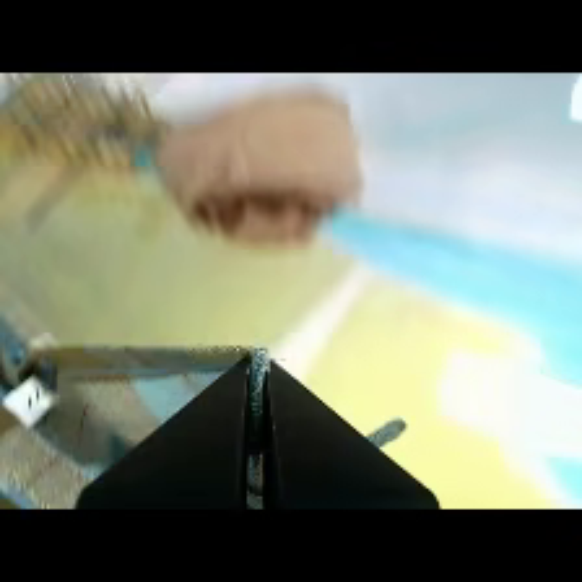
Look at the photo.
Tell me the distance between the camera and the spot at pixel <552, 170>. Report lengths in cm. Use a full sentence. The spot at pixel <552, 170> lies at roughly 74.6 cm from the camera.
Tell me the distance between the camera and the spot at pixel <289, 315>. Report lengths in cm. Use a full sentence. The spot at pixel <289, 315> lies at roughly 77.3 cm from the camera.
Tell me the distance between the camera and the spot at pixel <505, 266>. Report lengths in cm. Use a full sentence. The spot at pixel <505, 266> lies at roughly 73.8 cm from the camera.
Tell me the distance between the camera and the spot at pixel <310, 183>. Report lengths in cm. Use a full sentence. The spot at pixel <310, 183> lies at roughly 81.7 cm from the camera.
